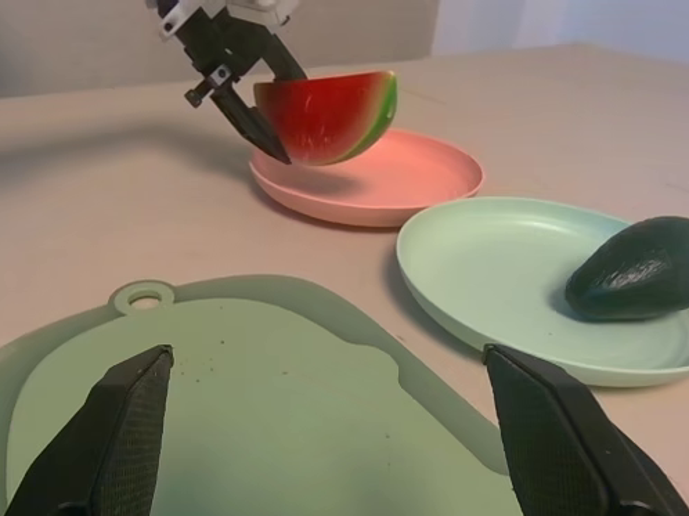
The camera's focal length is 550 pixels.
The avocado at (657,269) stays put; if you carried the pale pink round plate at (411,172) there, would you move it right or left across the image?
Right.
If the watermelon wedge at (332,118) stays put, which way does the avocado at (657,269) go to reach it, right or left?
Left.
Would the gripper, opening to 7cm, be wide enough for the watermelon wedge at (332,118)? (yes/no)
Yes.
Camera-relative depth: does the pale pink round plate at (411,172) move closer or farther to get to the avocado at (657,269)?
Closer.
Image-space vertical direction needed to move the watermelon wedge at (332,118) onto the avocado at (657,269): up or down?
Down.
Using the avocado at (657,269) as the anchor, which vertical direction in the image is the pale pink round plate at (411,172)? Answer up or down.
Up.
